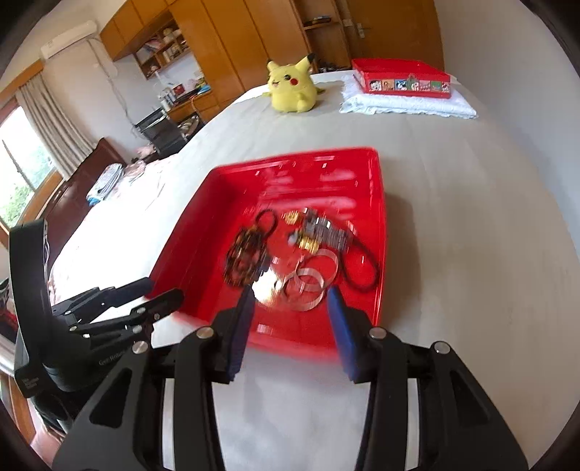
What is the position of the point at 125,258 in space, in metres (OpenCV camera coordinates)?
(-0.356, 0.045, 0.384)

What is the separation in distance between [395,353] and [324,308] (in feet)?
0.506

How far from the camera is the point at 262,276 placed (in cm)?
25.9

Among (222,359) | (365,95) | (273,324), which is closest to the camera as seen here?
(222,359)

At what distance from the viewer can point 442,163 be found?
281mm

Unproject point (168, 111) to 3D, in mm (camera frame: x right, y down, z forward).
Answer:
(-1507, -1550, 2108)

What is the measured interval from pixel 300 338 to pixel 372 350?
146 mm

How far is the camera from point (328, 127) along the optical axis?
43.1cm

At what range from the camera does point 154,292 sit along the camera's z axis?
0.747 feet

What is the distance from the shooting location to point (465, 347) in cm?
14.1

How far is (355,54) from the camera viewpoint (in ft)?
5.192

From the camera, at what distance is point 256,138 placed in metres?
0.497

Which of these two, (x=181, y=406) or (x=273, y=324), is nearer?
(x=181, y=406)

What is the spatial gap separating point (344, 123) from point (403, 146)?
15.5 centimetres

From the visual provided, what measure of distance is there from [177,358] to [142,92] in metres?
3.425

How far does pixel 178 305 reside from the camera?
0.555 ft

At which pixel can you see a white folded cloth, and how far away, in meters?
[406, 105], 0.391 meters

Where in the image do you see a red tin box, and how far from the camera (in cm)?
(402,82), 39.1 cm

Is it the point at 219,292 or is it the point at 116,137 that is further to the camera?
the point at 116,137
